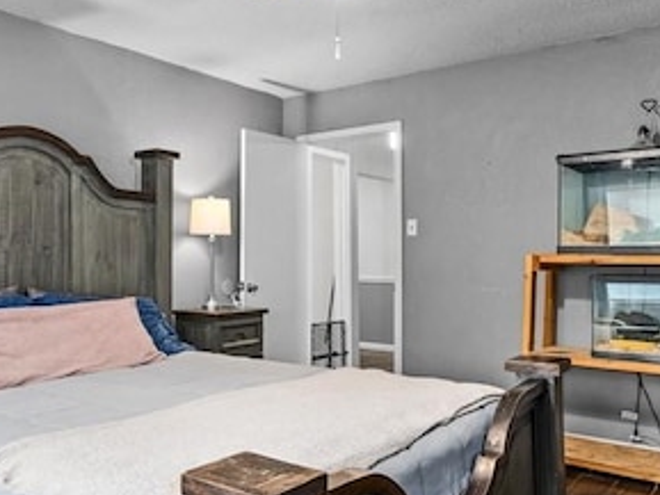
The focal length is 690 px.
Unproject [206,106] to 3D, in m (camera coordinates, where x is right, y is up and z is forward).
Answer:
(-0.87, 0.98, 4.74)

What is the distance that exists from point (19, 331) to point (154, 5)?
1.80 meters

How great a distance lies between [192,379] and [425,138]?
277 cm

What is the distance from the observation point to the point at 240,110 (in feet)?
16.6

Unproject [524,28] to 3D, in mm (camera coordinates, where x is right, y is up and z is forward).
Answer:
(1025, 1201, 4104)

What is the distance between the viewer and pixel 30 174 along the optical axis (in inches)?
130

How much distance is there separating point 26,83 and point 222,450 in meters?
2.64

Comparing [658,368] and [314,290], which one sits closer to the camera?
[658,368]

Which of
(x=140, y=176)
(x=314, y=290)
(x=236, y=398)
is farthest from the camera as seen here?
(x=314, y=290)

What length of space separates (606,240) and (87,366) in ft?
9.41

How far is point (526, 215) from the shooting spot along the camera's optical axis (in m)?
4.55

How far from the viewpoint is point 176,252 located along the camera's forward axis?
4441mm

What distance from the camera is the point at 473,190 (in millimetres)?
4732

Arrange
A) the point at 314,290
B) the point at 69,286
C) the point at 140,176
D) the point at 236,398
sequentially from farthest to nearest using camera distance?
the point at 314,290
the point at 140,176
the point at 69,286
the point at 236,398

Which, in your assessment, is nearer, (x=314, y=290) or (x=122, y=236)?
(x=122, y=236)

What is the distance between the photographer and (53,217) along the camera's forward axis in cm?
339

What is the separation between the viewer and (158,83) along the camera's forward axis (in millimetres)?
4344

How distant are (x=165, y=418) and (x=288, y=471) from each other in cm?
80

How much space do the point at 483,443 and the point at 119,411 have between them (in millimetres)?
1217

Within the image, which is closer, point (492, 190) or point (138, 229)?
point (138, 229)

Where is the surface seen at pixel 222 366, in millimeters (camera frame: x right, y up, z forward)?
(-500, -543, 3090)

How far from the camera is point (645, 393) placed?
165 inches

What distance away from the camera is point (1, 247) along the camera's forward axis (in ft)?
10.3
